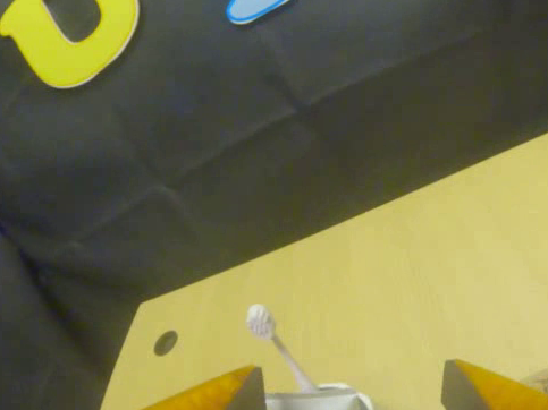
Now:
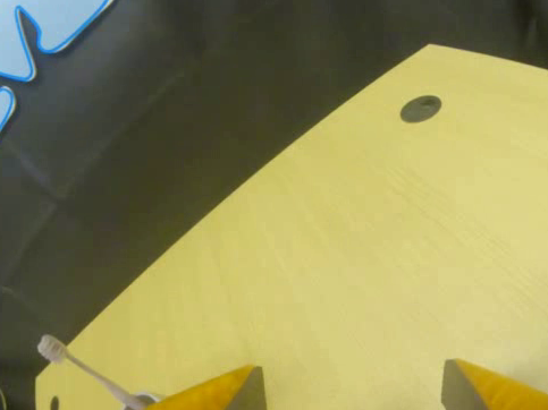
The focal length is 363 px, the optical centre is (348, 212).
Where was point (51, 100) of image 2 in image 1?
[340, 4]
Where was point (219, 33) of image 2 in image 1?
[525, 6]
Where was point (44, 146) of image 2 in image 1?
[314, 46]
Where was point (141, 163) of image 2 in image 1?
[414, 99]
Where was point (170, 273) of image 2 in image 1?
[419, 216]
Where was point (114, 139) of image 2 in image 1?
[398, 66]
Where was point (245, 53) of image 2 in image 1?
[541, 33]
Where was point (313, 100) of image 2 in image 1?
out of view
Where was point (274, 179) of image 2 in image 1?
out of view
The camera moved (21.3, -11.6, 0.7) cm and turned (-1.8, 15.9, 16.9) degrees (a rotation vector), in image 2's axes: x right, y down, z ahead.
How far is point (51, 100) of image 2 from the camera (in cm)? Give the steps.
Same point in image 1: (340, 4)
Lens distortion: too large to triangulate
Depth by eye ≈ 36.3 cm
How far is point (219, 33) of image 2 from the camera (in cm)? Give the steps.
Same point in image 1: (525, 6)
Lens distortion: too large to triangulate
Depth by eye ≈ 43.3 cm
